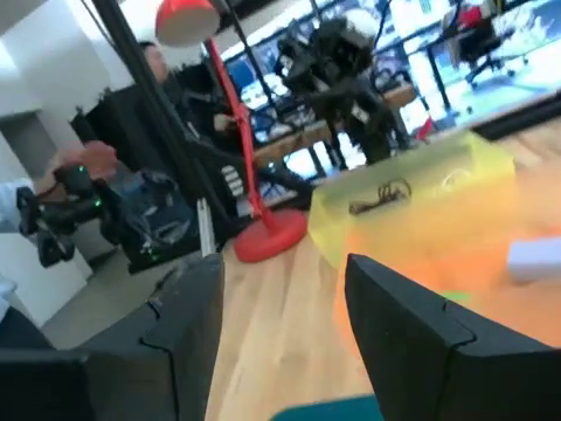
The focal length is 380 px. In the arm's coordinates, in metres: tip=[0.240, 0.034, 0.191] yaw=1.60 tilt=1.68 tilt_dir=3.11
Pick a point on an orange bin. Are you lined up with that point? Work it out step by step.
Orange bin: at (442, 239)
Spot straight below the gripper: below the picture
Offset right in the picture ≈ 0.143 m
Offset up in the picture ≈ 0.325 m
Picture right, in the arm's axes = (cos(yaw), sin(yaw)) = (cos(1.60), sin(1.60)) = (-0.029, 1.000)
Picture up, in the arm's axes = (-sin(yaw), cos(yaw)) = (-1.000, -0.029)
Move = offset right * picture right + offset up * picture up = 0.143 * (-0.029, 1.000) + 0.325 * (-1.000, -0.029) = (-0.329, 0.134) m
New position = tip + move = (0.240, 0.034) + (-0.329, 0.134) = (-0.089, 0.168) m
Distance to move = sqrt((-0.329)^2 + 0.134^2) = 0.355 m
Lined up (within 0.02 m)? 0.355 >= 0.02, so no
